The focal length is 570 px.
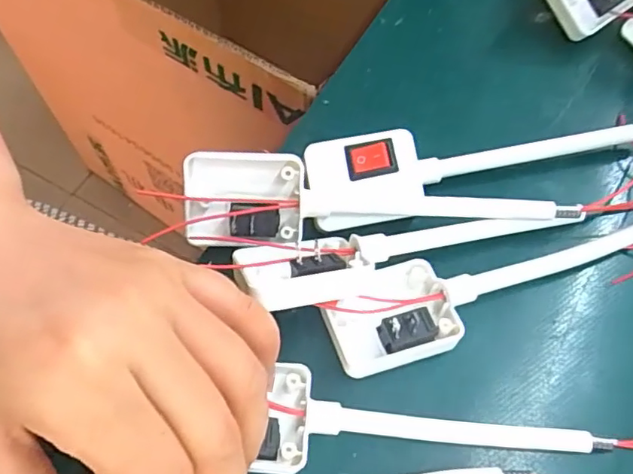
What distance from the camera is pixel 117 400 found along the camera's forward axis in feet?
0.439

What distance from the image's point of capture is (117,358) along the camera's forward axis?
0.449 feet

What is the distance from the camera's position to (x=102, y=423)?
0.130 metres

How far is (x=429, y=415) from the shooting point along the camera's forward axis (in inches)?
8.12

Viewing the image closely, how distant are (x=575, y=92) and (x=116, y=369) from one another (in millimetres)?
254

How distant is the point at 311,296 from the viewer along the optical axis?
0.657ft

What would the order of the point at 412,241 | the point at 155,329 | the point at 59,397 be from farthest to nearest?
1. the point at 412,241
2. the point at 155,329
3. the point at 59,397

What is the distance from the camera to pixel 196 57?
494 mm

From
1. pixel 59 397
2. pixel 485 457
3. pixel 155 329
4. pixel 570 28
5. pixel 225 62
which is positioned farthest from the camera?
pixel 225 62

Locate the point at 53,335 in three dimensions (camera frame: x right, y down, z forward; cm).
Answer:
(-6.1, 2.3, 13.1)

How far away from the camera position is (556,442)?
8.21 inches

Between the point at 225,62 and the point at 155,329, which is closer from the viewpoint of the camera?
the point at 155,329

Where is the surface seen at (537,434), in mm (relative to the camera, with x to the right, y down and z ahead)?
(81, 72, 208)

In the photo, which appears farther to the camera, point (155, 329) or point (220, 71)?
point (220, 71)

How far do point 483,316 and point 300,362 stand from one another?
7.4 centimetres

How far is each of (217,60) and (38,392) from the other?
0.396m

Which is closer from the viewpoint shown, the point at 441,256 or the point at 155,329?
the point at 155,329

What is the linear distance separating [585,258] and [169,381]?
0.176 metres

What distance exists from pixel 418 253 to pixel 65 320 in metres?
0.141

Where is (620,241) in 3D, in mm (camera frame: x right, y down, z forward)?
(128, 2, 240)

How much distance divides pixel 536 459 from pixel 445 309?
62 mm

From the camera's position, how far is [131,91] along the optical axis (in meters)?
0.675

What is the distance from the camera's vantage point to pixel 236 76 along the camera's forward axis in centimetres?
47.9
